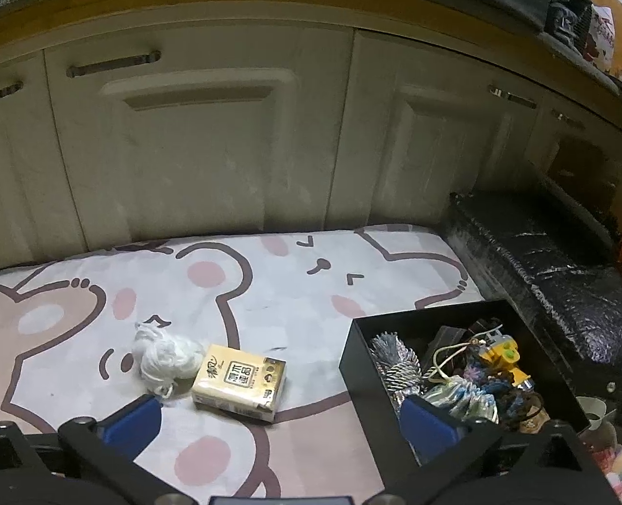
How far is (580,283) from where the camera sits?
1.324ft

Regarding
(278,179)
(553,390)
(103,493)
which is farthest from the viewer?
(278,179)

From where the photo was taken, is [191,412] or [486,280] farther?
[486,280]

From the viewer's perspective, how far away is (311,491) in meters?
0.252

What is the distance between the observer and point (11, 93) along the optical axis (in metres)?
0.282

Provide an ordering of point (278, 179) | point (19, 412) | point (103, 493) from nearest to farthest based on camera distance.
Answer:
point (103, 493), point (19, 412), point (278, 179)

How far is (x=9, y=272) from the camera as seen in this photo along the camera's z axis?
1.263 feet

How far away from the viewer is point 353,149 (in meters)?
0.464

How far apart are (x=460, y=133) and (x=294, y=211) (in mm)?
265

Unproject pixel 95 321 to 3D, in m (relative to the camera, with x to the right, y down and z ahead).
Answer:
(-0.233, 0.066, 0.347)

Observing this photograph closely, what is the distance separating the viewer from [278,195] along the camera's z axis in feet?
1.577

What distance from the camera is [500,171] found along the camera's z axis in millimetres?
539

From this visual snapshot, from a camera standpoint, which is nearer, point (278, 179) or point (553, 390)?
point (553, 390)

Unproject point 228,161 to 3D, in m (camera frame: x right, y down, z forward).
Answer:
(-0.096, -0.113, 0.433)

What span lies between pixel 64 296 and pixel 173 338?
186mm

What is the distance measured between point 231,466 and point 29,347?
0.256 meters

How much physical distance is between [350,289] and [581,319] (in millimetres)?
299

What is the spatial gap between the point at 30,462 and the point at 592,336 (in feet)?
1.604

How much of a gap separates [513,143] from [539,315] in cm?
27.7

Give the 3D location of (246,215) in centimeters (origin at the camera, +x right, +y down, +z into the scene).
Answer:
(-8.5, -5.1, 48.6)

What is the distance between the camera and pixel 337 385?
13.60 inches

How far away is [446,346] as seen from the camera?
341 mm

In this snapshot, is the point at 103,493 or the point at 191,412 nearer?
the point at 103,493
